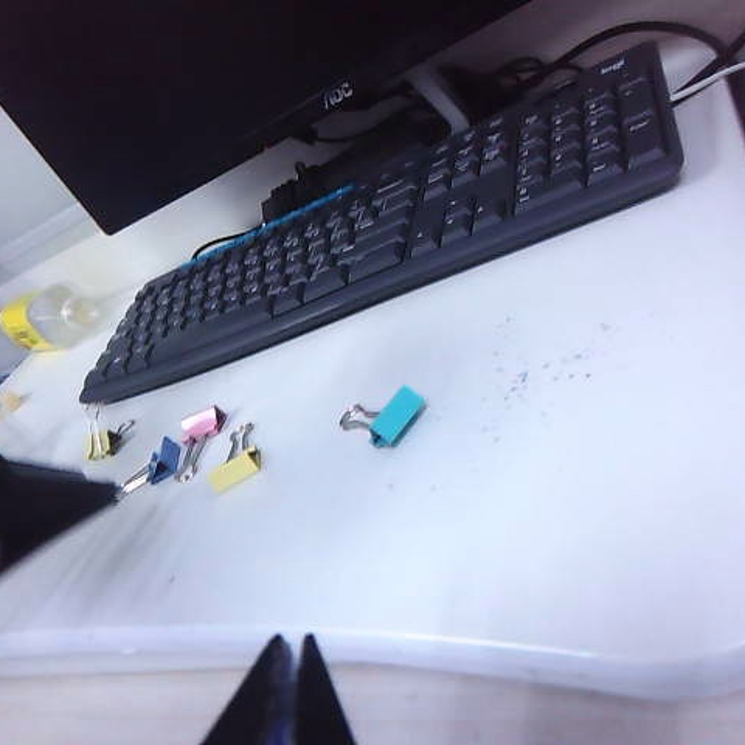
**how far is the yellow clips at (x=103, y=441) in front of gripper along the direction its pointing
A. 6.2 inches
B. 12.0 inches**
B

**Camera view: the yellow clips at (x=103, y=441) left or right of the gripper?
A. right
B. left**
B

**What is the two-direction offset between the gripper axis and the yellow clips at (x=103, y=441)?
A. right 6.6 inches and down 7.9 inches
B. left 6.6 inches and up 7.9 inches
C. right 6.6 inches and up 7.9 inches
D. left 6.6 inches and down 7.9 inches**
D

